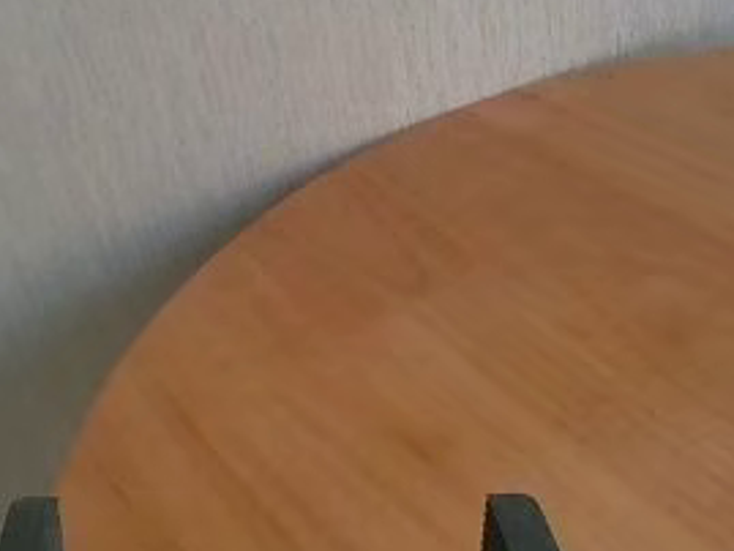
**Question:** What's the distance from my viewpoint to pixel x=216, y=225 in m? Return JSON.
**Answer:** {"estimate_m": 0.578}

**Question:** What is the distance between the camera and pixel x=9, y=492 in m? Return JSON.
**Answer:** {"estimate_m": 0.632}

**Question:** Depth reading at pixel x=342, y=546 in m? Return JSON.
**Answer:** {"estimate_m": 0.384}

